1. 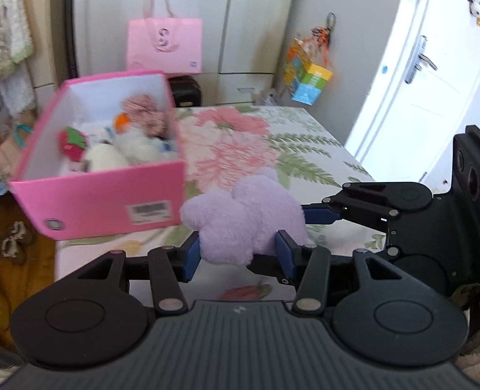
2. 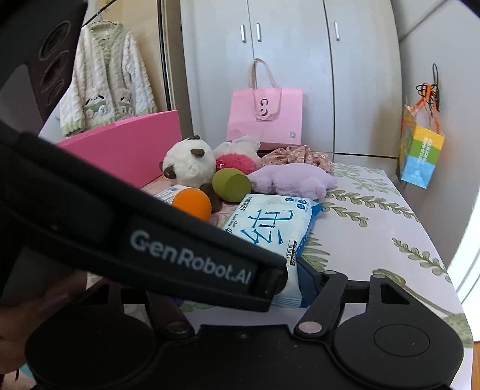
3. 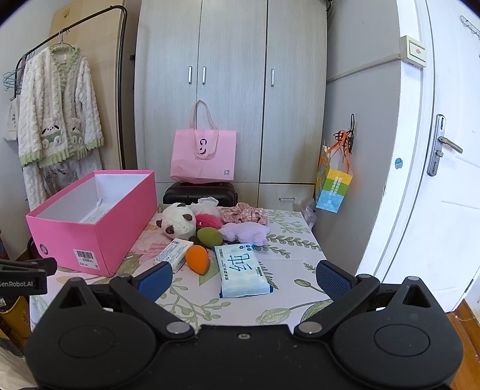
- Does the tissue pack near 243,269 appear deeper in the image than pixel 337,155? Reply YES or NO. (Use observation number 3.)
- NO
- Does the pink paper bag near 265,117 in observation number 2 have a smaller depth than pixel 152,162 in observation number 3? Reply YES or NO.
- YES
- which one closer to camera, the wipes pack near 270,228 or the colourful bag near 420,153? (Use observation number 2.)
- the wipes pack
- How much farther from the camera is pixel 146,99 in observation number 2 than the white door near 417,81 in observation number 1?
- 34.8 cm
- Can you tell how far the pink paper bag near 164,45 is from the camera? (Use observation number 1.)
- 77.2 cm
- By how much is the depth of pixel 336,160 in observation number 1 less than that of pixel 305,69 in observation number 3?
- 52.5 cm
